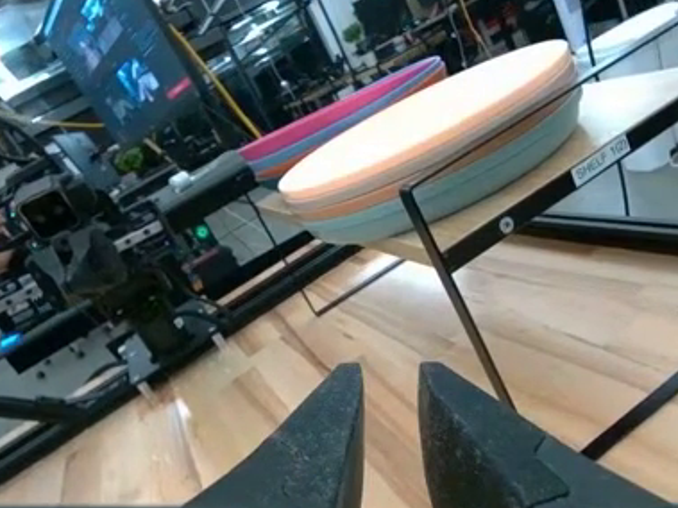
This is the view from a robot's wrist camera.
What's the z-distance of the spot at (219,43) from the camera?
about 4292 mm
How far do you reckon the spot at (219,43) is from the spot at (76,38)?
about 3152 mm
Tell me which of the spot at (76,38) and the spot at (142,426) is more distant from the lens.
the spot at (76,38)
